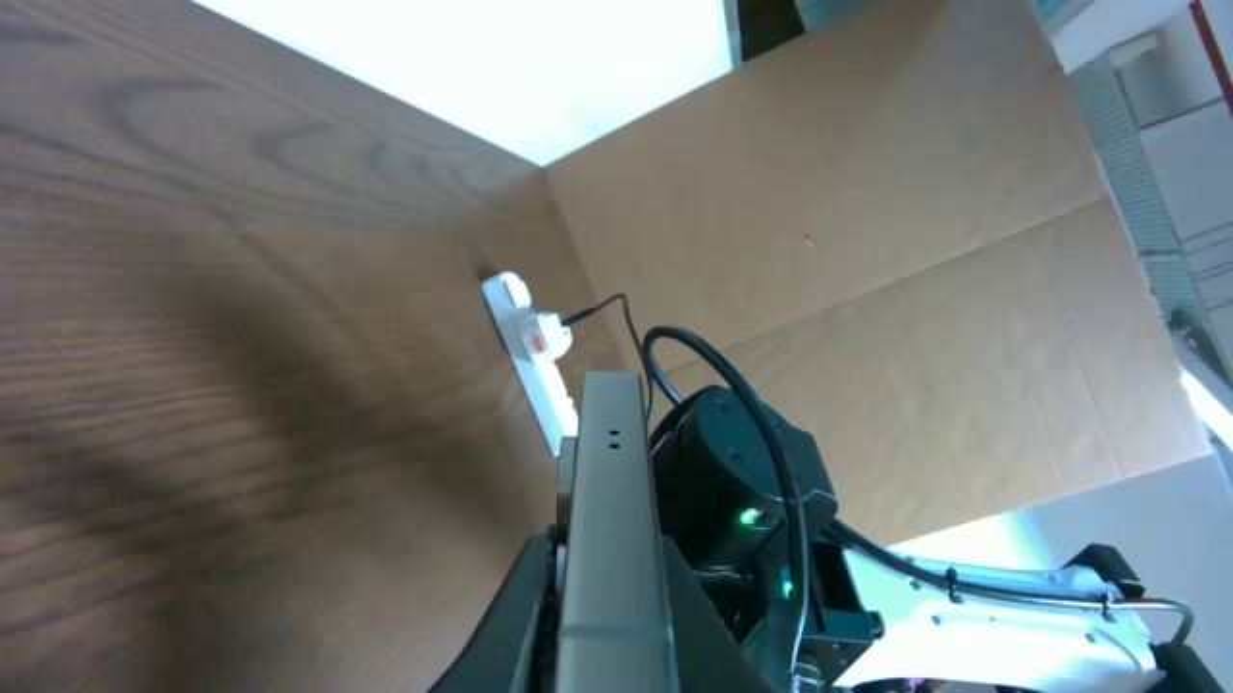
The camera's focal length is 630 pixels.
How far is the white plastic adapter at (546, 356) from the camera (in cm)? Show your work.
True span ≈ 6.0 cm
Opposite edges: (517, 369), (568, 347)
Span in the image = √((568 - 517)² + (369 - 347)²) = 56 px
Distance from the camera = focal length × true span / span in the image = 630 × 6.0 / 56 = 67.5 cm
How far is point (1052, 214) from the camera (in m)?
0.906
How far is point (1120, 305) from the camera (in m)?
0.894
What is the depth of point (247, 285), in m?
0.367
